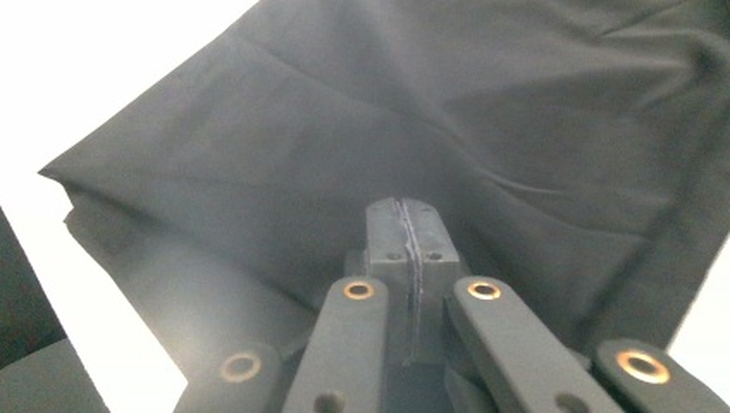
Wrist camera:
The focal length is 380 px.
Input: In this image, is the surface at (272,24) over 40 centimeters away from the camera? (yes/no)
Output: No.
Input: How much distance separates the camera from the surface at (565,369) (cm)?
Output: Approximately 5.1 centimeters.
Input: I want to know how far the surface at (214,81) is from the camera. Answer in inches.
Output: Approximately 7.0 inches.
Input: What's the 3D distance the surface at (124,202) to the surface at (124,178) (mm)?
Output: Approximately 13 millimeters.
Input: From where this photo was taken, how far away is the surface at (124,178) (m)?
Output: Approximately 0.159 meters.
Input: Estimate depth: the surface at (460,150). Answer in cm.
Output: Approximately 15.8 centimeters.
